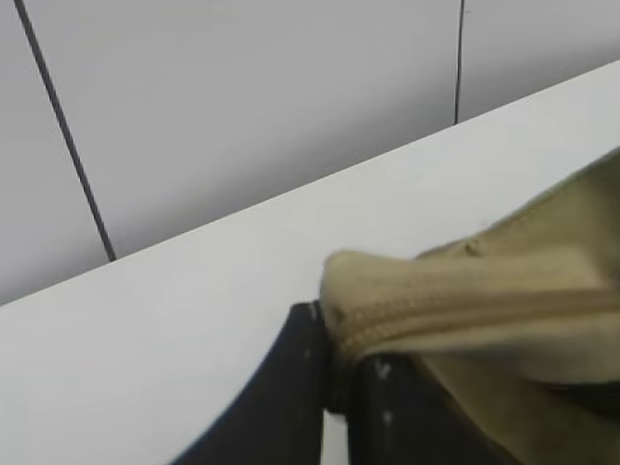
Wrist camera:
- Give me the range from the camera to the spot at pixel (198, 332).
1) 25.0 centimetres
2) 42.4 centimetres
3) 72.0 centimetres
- 2) 42.4 centimetres
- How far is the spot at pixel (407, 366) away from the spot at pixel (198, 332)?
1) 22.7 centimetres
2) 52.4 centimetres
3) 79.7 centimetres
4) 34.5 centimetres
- 4) 34.5 centimetres
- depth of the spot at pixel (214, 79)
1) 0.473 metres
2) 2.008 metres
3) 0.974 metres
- 1) 0.473 metres
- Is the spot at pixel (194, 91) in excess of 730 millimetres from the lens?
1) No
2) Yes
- 1) No
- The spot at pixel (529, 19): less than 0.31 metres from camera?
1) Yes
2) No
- 2) No
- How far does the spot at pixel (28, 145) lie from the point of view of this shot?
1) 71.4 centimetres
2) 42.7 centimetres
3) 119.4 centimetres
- 2) 42.7 centimetres
